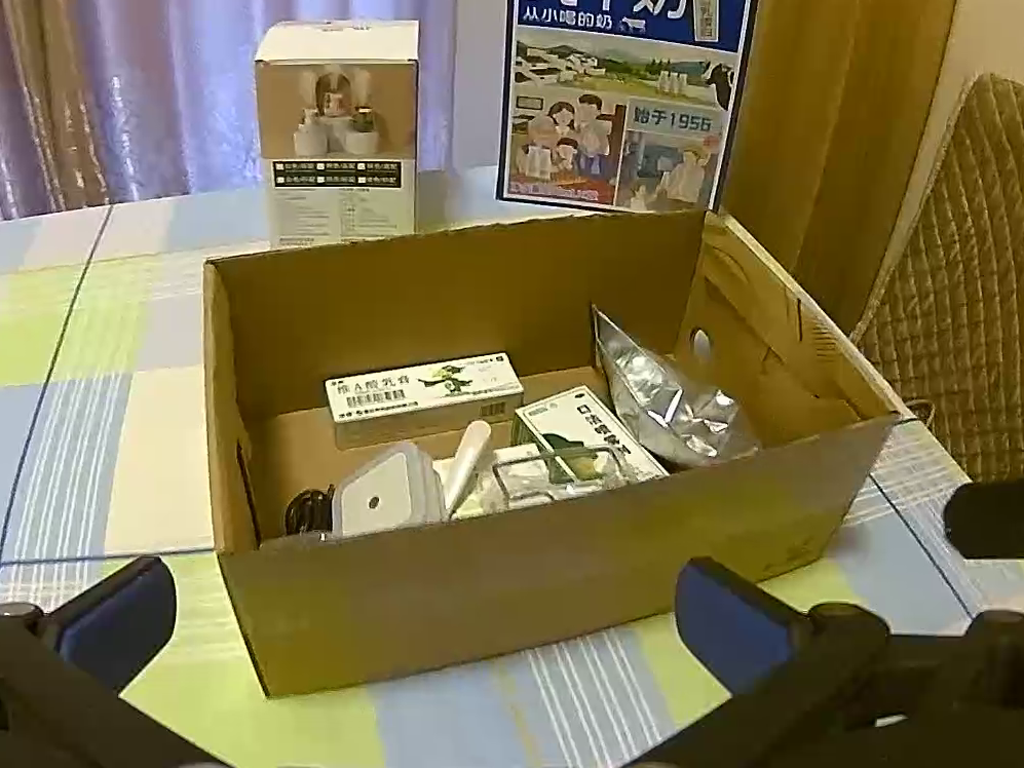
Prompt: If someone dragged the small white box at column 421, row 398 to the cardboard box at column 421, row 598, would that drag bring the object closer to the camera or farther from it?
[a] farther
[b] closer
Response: [b] closer

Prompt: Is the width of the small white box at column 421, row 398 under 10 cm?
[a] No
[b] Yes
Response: [b] Yes

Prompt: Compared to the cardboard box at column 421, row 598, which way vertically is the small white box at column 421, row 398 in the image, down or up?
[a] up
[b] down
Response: [a] up

